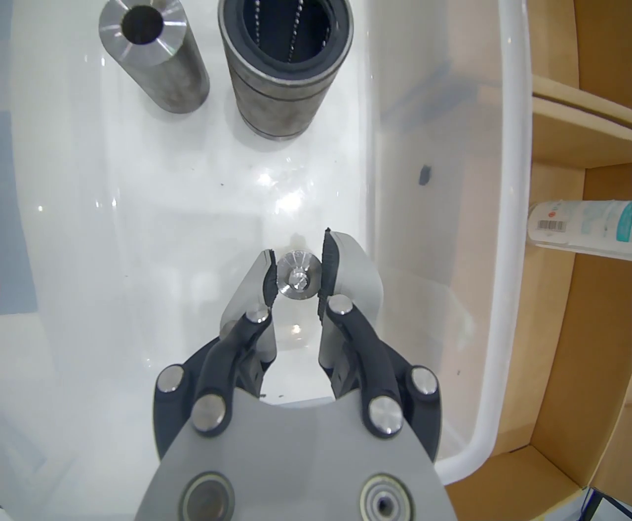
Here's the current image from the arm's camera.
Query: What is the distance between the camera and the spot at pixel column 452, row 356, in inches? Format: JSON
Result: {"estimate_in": 4.3}
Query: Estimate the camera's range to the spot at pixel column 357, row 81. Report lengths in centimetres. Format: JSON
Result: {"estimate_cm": 16.0}
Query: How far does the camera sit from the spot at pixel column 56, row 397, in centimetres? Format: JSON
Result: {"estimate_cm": 16.1}
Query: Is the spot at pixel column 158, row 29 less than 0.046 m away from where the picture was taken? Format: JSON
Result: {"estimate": false}
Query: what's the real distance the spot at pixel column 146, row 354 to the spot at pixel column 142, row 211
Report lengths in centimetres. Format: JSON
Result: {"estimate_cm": 10.2}
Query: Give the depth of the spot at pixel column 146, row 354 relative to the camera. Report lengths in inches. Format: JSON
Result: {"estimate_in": 6.6}
